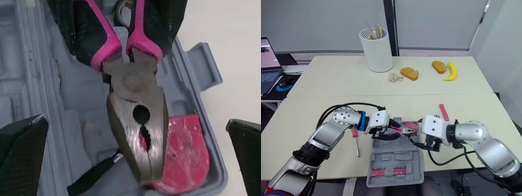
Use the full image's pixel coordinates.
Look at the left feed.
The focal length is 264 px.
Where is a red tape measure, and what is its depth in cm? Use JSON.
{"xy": [184, 149], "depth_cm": 20.0}
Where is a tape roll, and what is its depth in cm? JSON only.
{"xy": [125, 8], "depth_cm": 24.9}
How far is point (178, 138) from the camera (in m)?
0.202
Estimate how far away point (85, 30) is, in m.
0.124
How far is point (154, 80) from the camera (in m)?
0.120
